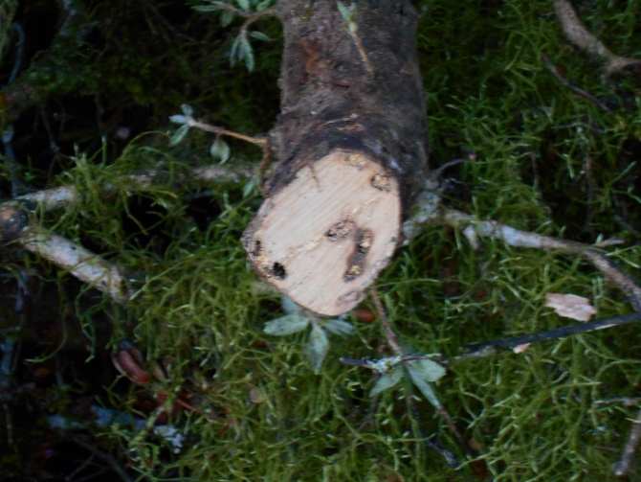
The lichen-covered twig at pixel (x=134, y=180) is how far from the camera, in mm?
538
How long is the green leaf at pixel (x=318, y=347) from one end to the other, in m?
0.025
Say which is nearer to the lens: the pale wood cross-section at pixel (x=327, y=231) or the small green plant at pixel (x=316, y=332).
pale wood cross-section
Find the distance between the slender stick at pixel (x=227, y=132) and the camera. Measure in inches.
19.3
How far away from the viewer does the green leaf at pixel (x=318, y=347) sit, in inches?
19.9
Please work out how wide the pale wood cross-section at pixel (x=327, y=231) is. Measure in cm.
7.0
